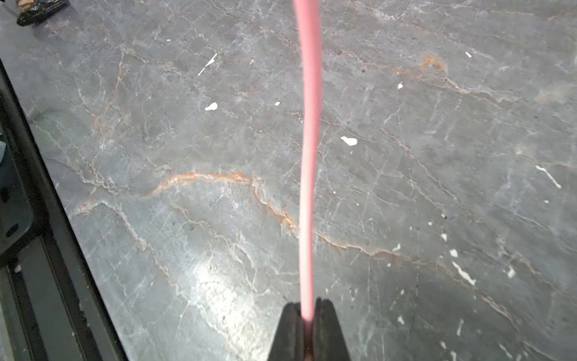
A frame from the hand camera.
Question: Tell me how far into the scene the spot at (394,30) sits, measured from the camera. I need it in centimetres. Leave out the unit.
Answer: 20.6

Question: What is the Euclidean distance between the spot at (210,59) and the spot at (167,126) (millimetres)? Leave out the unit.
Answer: 68

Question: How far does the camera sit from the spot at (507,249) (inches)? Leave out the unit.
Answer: 5.7

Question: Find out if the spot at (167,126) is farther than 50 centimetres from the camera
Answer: no

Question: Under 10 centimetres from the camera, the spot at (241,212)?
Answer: no

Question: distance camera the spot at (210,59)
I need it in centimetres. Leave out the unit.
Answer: 24.5

